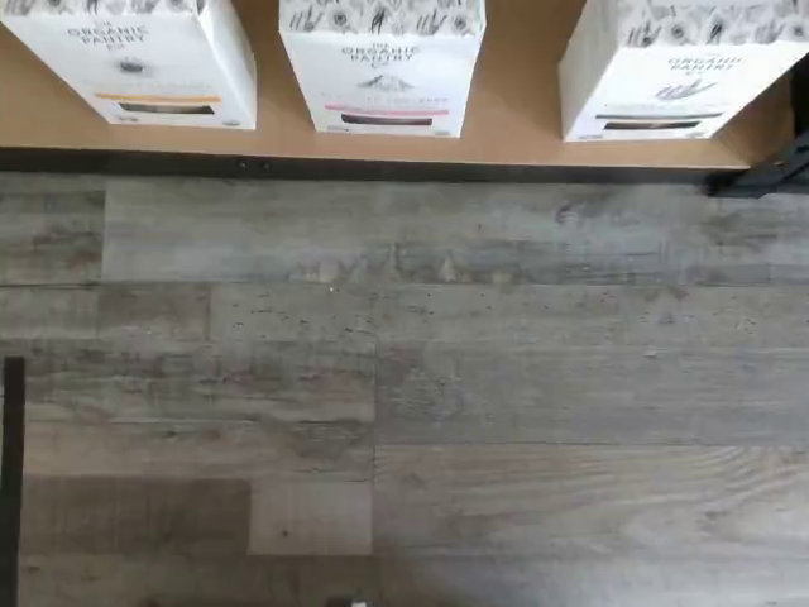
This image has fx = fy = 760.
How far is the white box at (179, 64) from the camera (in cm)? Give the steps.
True size ≈ 15.3 cm
Edge pixels: (46, 64), (254, 64)
Size in the image = 254 − 46 = 208 px
Depth = focal length × true size ÷ size in the image = 760 × 15.3 ÷ 208 = 55.9 cm
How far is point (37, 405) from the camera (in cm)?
67.7
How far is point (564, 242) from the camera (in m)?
0.700
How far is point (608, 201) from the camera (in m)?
0.705
